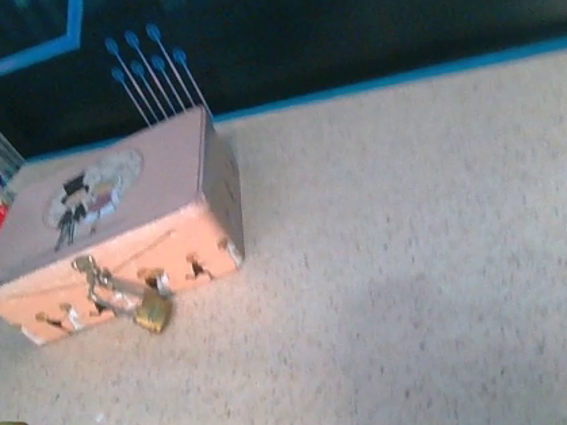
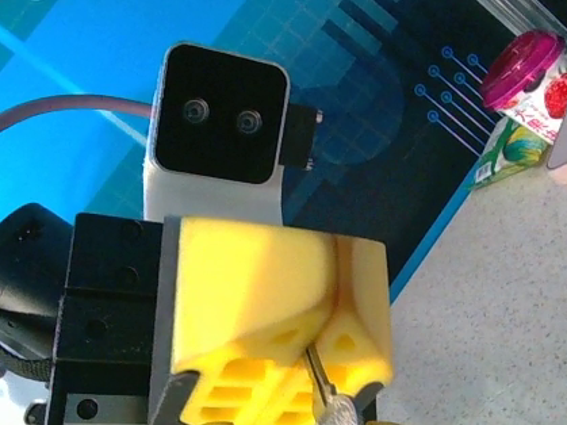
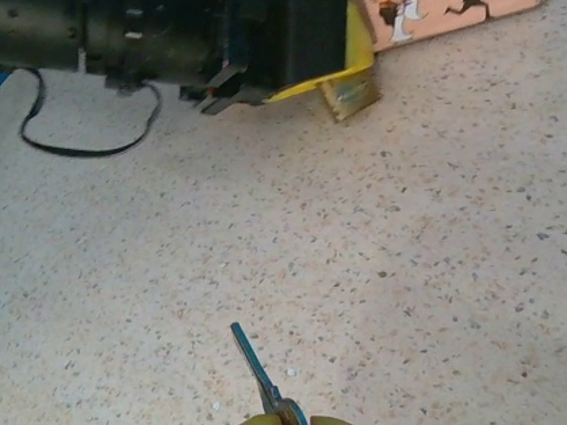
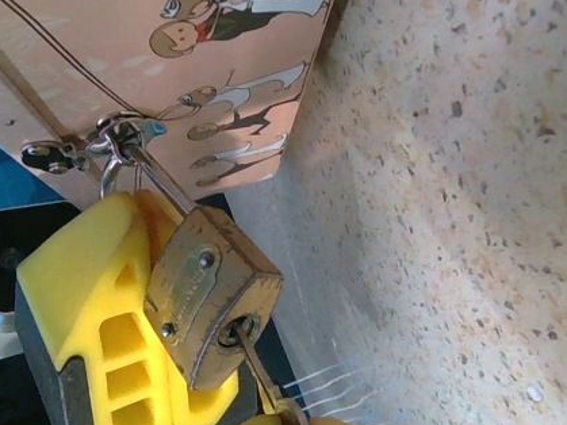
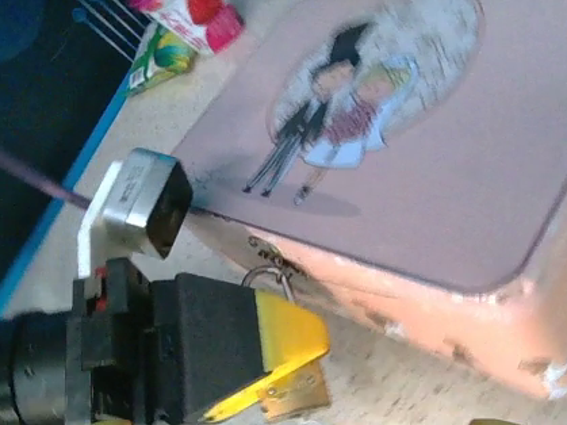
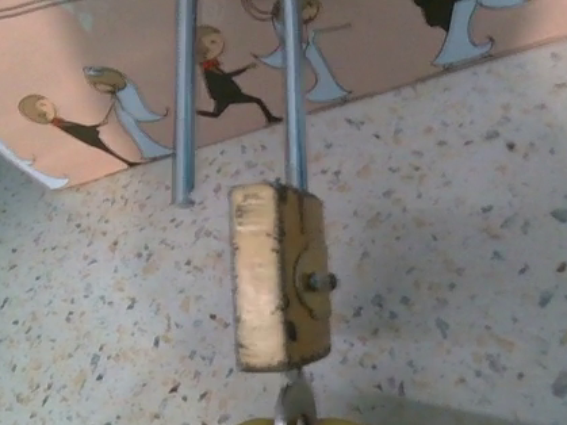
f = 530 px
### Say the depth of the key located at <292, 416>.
I'd say 8.4 cm.

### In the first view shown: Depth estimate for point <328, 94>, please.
67.5 cm from the camera.

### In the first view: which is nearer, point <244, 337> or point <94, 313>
Should be point <244, 337>.

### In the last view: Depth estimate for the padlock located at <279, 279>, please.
Somewhere near 7.6 cm.

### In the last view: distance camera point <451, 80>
Somewhere near 13.7 cm.

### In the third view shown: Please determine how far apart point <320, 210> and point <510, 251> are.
They're about 10.2 cm apart.

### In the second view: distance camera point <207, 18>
75.7 cm or so.

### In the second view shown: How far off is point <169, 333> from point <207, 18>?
About 71.6 cm, straight-line.

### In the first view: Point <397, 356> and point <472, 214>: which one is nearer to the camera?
Point <397, 356>, I think.

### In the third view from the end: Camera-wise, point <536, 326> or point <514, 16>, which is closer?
Point <514, 16> sits closer.

